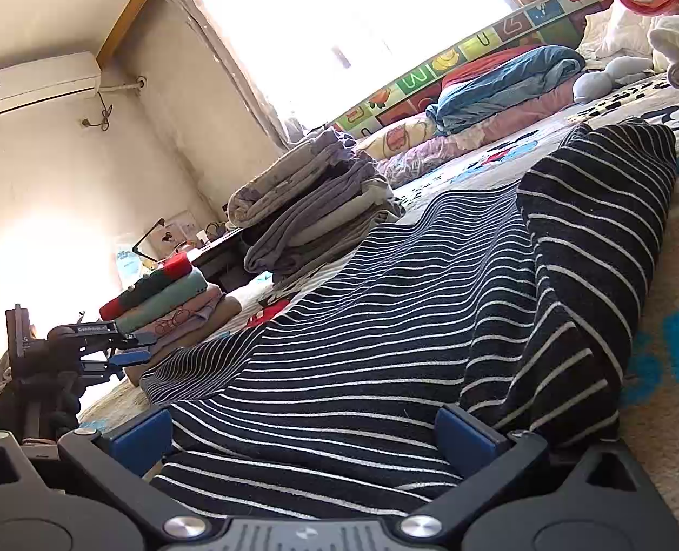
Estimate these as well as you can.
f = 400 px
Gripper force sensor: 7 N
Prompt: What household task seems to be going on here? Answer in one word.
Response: Folding

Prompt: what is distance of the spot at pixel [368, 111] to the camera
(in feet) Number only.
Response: 5.8

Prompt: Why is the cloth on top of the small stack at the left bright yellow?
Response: It isn't yellow; the cloth on top of that stack is red and black.

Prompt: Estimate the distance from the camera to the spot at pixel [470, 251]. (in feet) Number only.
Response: 0.9

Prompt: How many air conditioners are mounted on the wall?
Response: There is one air conditioner on the wall.

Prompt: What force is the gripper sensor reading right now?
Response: The gripper force sensor reads 7 N.

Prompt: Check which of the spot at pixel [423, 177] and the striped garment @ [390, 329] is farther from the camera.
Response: spot at pixel [423, 177]

